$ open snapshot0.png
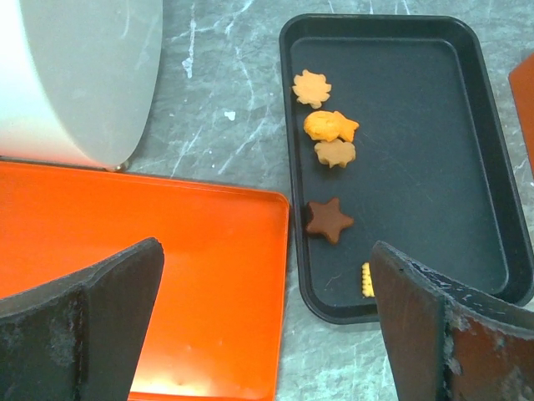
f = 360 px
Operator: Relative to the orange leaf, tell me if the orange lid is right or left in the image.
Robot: Left
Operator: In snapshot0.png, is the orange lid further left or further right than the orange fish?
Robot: Left
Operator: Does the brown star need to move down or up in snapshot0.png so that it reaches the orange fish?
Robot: Up
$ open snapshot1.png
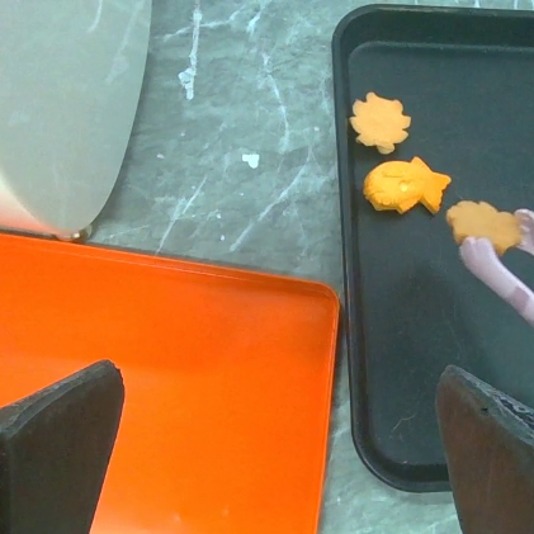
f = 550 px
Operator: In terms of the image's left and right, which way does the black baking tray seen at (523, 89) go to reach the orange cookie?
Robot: Left
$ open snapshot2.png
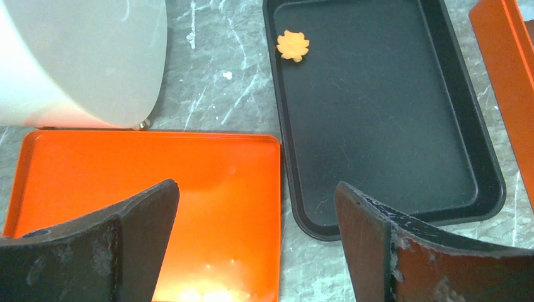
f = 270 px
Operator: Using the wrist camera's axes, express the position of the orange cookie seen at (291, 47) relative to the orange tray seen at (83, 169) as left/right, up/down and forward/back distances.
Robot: Right 26.3 centimeters, up 16.1 centimeters and forward 1.9 centimeters
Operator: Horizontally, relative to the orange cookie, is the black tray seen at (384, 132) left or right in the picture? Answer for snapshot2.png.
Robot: Right
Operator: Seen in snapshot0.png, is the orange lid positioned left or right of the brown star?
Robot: Left
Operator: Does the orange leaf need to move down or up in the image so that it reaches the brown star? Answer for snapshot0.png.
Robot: Down
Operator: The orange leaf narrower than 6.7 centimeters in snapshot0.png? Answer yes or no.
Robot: Yes
